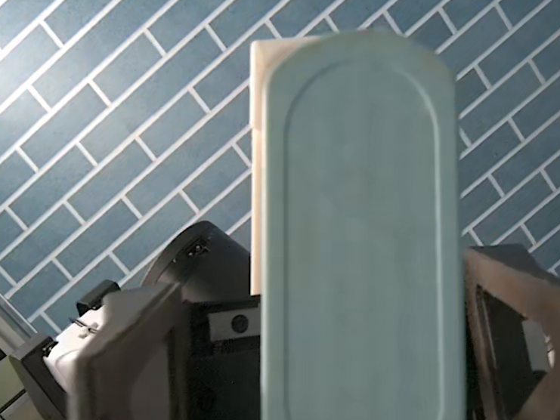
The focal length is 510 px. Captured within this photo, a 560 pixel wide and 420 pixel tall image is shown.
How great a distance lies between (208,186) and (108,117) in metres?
0.151

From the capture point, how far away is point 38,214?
0.742 m

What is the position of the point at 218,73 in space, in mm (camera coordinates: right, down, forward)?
(-73, -162, 693)

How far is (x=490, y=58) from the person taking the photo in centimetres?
66.4

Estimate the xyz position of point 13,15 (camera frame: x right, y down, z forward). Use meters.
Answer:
(-0.324, -0.223, 0.705)

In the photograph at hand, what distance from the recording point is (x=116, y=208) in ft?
2.394

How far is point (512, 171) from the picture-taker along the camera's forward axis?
0.681 m

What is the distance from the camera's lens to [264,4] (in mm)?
676

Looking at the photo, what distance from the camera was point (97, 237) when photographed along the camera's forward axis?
0.738 metres

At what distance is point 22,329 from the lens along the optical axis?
2.513 feet

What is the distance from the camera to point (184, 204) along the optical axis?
72.0cm

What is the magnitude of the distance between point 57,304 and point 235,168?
31.2 centimetres

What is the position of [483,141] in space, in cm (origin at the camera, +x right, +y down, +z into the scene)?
(28.4, -8.6, 67.9)

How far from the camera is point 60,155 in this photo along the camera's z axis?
72.7 cm
